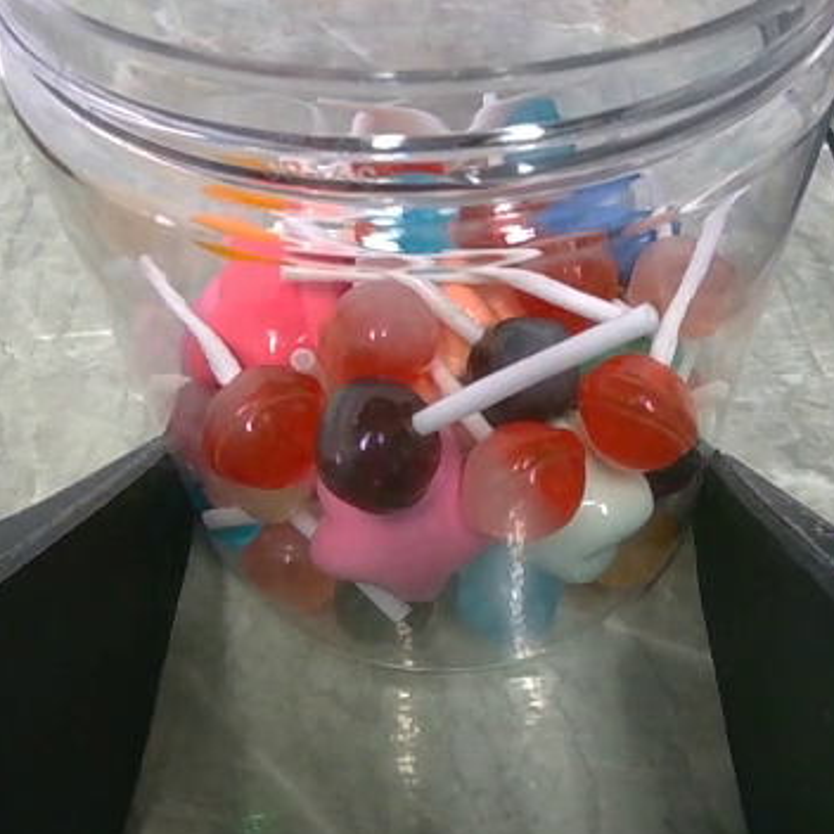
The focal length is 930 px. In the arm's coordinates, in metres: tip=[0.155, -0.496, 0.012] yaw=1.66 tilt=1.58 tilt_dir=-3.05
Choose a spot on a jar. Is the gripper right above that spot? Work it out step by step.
Jar: at (432, 231)
Going straight down, the gripper lands at: (449, 493)
Offset right in the picture ≈ 0.003 m
Offset up in the picture ≈ -0.025 m (as if seen from straight overhead; perspective puts the point's pixel above the landing spot)
Picture right, in the arm's axes = (cos(yaw), sin(yaw)) = (cos(1.66), sin(1.66)) = (-0.089, 0.996)
Picture up, in the arm's axes = (-sin(yaw), cos(yaw)) = (-0.996, -0.089)
Move = offset right × picture right + offset up × picture up = 0.003 × (-0.089, 0.996) + (-0.025) × (-0.996, -0.089) = (0.025, 0.005) m
New position = tip + move = (0.155, -0.496) + (0.025, 0.005) = (0.180, -0.491) m
Length of the move = √(0.025² + 0.005²) = 0.025 m
Lined up (within 0.02 m)? 0.025 ≥ 0.02, so no
